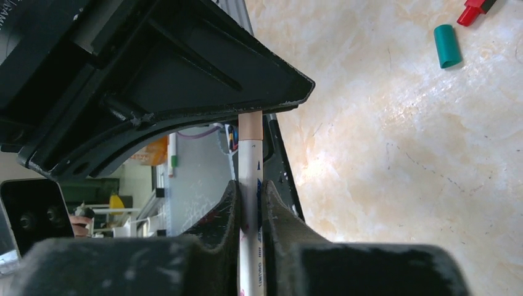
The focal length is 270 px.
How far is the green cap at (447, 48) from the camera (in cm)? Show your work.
Real size ≈ 3.2 cm
Edge pixels: (440, 25), (452, 65)
Size in pixels = √((452 − 440)² + (65 − 25)²) = 42 px
Distance from the camera = focal length × real size / size in pixels = 270 × 3.2 / 42 = 20.6 cm
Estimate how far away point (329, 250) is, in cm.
3.4
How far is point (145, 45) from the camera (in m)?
0.12
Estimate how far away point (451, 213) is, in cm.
19.0
